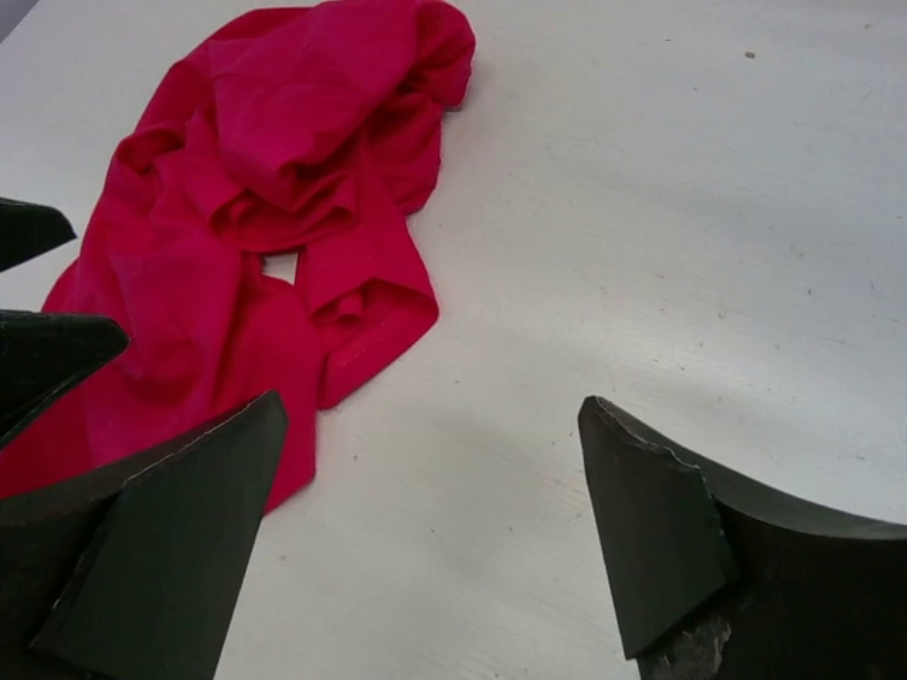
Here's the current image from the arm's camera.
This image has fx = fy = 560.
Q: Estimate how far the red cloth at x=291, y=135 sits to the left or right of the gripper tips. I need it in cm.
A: The sideways correction needed to align the end effector with the red cloth at x=291, y=135 is 9.6 cm left.
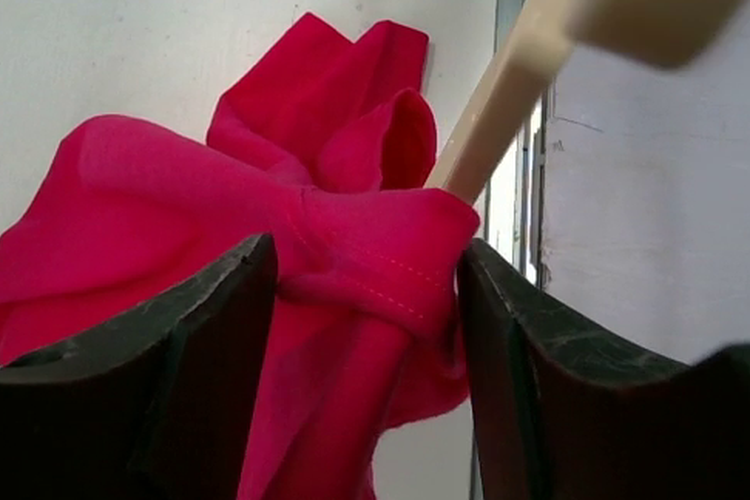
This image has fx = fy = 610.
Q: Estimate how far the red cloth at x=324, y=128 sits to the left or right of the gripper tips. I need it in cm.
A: The sideways correction needed to align the end effector with the red cloth at x=324, y=128 is 3.9 cm left.
